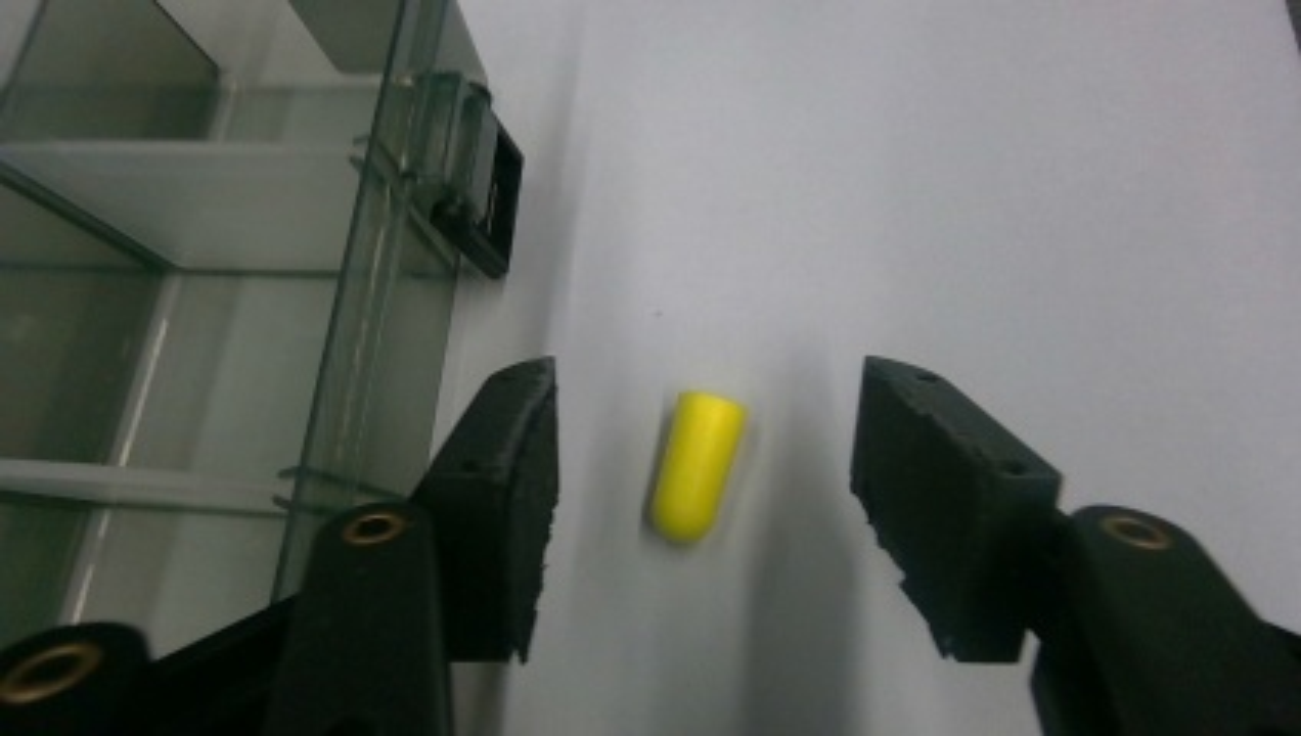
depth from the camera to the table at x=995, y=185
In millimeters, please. 135 mm
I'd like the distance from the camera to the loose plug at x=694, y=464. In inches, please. 4.4 in
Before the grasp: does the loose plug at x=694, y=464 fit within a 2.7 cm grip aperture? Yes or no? Yes
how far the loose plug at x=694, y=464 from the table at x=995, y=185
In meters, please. 0.085 m
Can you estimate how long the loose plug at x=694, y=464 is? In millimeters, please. 25 mm
